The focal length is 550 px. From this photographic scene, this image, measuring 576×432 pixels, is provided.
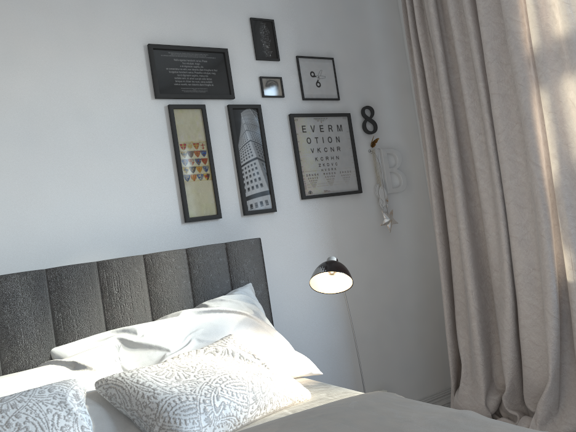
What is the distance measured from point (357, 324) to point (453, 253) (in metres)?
0.58

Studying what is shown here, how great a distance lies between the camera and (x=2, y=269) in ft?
6.36

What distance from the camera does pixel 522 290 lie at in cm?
227

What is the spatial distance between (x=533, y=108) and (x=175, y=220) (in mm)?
1522

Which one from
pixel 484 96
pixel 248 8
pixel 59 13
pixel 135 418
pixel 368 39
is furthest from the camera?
pixel 368 39

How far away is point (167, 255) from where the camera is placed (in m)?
2.08

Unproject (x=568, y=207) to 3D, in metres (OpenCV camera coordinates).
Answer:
(1.08, -0.03, 2.08)

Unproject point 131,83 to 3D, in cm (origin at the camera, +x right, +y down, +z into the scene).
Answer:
(-64, -54, 226)

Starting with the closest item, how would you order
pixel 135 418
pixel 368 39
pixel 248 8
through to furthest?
1. pixel 135 418
2. pixel 248 8
3. pixel 368 39

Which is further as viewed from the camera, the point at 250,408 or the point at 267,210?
the point at 267,210

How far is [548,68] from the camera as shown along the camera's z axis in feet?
6.94

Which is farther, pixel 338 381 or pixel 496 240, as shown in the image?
pixel 338 381

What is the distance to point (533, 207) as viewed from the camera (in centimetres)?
224

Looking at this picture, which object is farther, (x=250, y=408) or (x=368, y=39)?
(x=368, y=39)

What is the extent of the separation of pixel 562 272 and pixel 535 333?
277 millimetres

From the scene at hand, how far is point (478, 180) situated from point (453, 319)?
0.68m

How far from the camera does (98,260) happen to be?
211 cm

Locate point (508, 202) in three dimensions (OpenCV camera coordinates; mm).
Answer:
(933, -56, 2296)

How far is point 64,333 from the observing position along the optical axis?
6.12ft

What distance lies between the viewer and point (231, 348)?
1.68 meters

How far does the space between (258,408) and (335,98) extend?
68.7 inches

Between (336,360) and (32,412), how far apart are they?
159cm

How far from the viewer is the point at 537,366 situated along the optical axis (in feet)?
7.36
